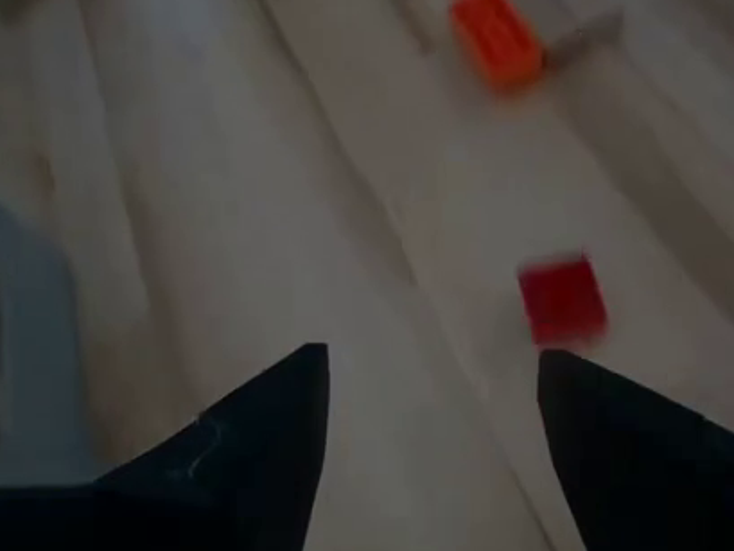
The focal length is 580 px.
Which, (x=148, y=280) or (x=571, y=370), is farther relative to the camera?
(x=148, y=280)

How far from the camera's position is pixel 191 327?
319 mm

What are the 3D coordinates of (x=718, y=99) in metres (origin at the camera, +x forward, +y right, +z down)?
(0.294, 0.184, -0.092)

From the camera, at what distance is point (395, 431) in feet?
0.873

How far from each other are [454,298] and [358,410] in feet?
0.233

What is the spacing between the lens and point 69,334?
0.328 meters

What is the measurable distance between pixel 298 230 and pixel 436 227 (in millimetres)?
78

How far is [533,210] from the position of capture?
0.295 meters

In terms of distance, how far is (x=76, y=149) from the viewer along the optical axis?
1.327ft

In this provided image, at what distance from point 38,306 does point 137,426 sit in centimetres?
8.2

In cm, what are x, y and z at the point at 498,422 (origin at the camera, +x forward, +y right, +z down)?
(25.6, 5.8, 6.5)

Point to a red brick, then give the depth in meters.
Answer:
(564, 298), 0.247 meters

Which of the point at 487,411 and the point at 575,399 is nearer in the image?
the point at 575,399

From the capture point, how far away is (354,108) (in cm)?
35.6

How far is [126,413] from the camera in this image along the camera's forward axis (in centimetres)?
30.6

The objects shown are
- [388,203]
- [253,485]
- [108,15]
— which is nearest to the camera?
[253,485]

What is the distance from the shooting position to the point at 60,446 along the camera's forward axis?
28.1 centimetres

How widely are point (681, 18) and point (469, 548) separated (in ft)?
0.997
